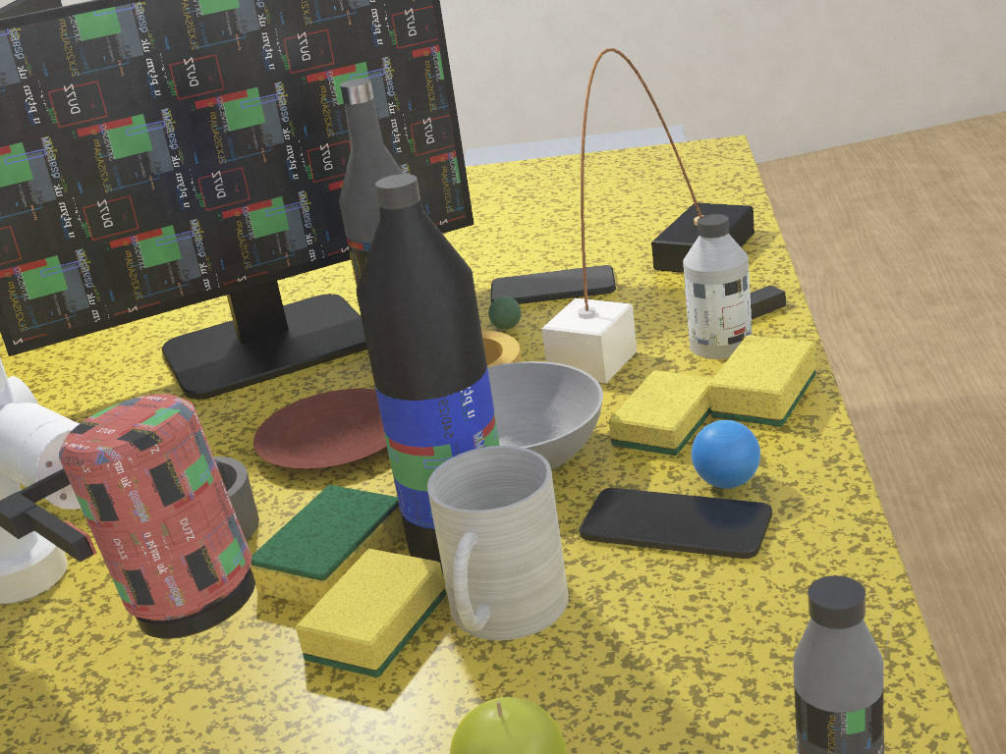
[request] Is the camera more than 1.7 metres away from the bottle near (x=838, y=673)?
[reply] no
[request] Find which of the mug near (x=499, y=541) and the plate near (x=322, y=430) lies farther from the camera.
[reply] the plate
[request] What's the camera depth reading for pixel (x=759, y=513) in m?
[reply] about 1.032 metres
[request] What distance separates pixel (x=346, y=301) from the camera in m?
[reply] about 1.532 metres
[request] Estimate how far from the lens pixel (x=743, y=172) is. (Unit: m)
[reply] about 1.777 metres
